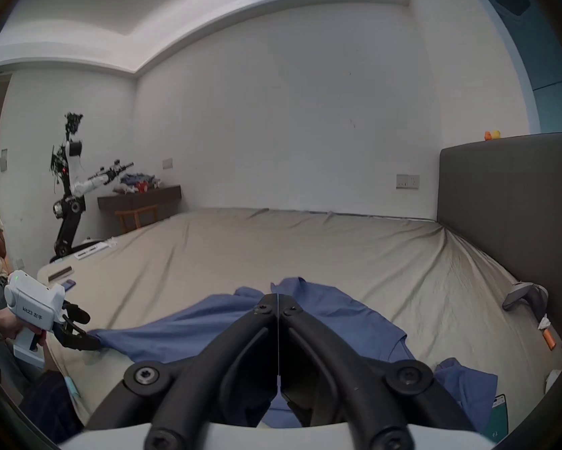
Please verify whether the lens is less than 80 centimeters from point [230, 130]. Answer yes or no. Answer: No
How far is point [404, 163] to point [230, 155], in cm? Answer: A string stretched from point [404, 163] to point [230, 155] would measure 131.9 centimeters.
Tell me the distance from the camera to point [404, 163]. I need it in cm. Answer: The picture puts point [404, 163] at a depth of 106.9 centimeters.
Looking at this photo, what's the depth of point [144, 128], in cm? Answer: From the lens, point [144, 128] is about 171.3 centimeters away.
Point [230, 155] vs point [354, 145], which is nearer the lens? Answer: Weighing point [230, 155] against point [354, 145] for camera distance, the nearer is point [354, 145].
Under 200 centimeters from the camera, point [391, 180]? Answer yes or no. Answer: Yes
